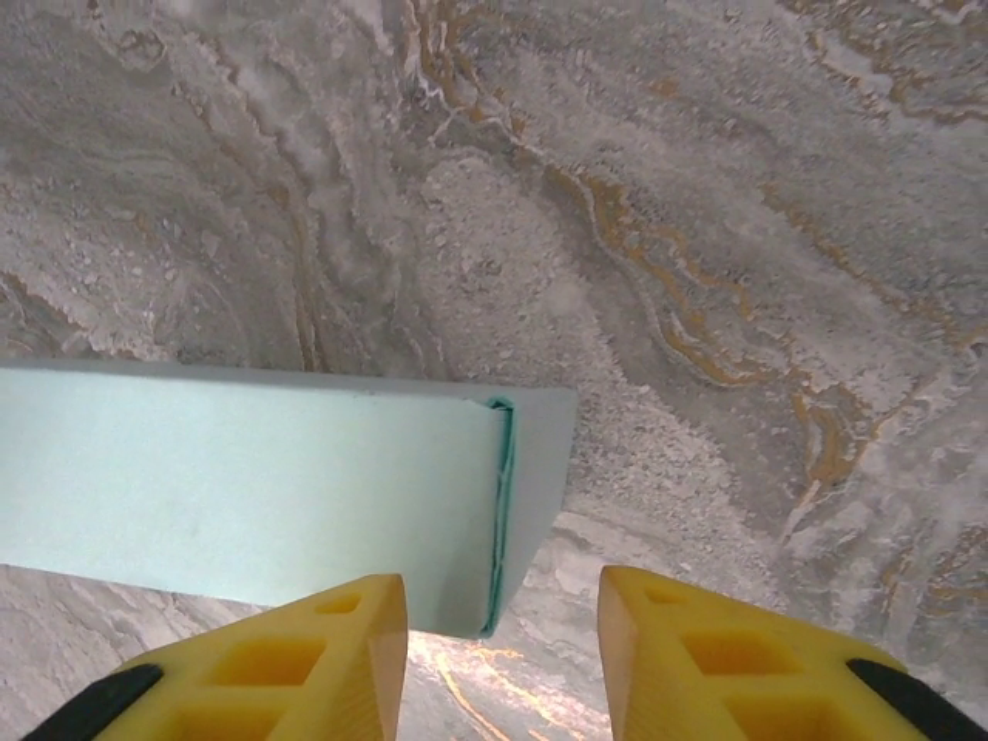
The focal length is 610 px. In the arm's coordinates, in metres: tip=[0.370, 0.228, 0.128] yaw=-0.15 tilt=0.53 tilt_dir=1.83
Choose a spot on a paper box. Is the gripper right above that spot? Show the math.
Paper box: pixel (247, 487)
Where the gripper would land: (509, 589)
Offset right in the image ≈ -0.048 m
Offset up in the image ≈ 0.016 m
Image right, in the arm's axes = (cos(yaw), sin(yaw)) = (cos(-0.15), sin(-0.15)) = (0.989, -0.149)
Image up, in the arm's axes = (-sin(yaw), cos(yaw)) = (0.149, 0.989)
Move = offset right × image right + offset up × image up = -0.048 × (0.989, -0.149) + 0.016 × (0.149, 0.989) = (-0.045, 0.023) m
Goal = tip + move = (0.370, 0.228) + (-0.045, 0.023) = (0.325, 0.251) m
Length of the move = √((-0.045)² + 0.023²) = 0.051 m
Lined up (within 0.02 m)? 0.051 ≥ 0.02, so no
